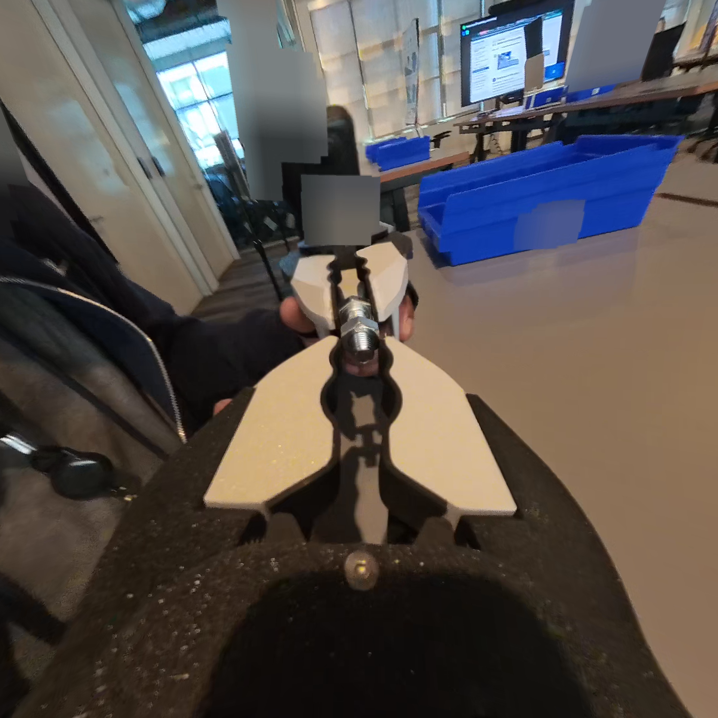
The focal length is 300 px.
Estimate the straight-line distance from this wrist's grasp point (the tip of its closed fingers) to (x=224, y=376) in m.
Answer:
0.240

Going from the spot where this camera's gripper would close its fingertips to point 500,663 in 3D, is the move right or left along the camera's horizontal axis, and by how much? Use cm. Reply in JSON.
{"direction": "right", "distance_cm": 1.9}

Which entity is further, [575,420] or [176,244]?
[176,244]

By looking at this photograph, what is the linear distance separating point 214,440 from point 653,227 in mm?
596

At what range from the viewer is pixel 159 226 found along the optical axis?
263.6cm

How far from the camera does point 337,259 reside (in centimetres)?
20.0

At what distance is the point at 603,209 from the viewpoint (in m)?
0.410

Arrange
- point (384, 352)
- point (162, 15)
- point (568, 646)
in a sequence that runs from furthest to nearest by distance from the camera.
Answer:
point (162, 15) > point (384, 352) > point (568, 646)

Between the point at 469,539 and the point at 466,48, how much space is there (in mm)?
6040

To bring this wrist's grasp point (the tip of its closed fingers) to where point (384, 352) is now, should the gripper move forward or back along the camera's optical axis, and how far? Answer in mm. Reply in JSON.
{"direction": "back", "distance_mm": 23}

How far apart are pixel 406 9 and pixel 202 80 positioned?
11.544 feet

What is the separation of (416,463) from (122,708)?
5.8cm

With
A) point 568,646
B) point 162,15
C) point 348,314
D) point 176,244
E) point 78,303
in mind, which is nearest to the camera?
point 568,646

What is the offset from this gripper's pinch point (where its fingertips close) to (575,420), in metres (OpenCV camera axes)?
(0.153, 0.052, 0.069)

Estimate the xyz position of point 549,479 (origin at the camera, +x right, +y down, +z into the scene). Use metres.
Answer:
(0.045, 0.028, 0.070)

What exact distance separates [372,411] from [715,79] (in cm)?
265.8

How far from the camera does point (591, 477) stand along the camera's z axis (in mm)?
182

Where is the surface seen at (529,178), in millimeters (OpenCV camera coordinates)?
(214, -226, 378)

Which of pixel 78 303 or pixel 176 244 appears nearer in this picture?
pixel 78 303

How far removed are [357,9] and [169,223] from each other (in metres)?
5.143

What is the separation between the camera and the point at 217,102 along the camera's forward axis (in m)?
4.158

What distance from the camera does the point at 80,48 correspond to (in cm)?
209.1

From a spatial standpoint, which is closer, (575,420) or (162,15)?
(575,420)

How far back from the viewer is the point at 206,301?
293.1 cm

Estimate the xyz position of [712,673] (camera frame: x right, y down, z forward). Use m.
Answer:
(0.137, 0.122, 0.117)

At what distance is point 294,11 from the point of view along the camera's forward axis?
465.8 cm

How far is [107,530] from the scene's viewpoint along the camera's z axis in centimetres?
21.3
